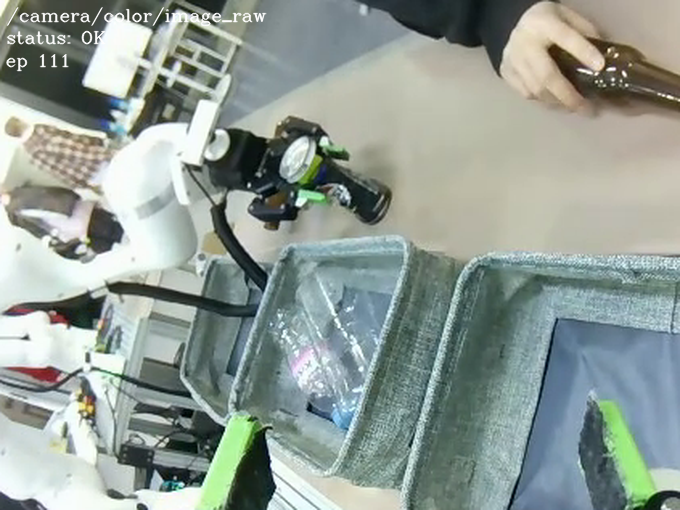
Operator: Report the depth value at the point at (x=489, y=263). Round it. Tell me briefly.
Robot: It's roughly 42 centimetres from the lens.
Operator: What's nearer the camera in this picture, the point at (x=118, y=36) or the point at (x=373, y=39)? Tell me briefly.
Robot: Going with the point at (x=373, y=39).
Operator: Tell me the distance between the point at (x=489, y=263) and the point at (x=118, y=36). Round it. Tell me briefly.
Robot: ~560 centimetres
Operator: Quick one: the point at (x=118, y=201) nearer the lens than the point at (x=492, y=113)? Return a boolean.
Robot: false
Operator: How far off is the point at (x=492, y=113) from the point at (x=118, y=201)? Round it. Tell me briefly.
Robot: Approximately 47 centimetres.
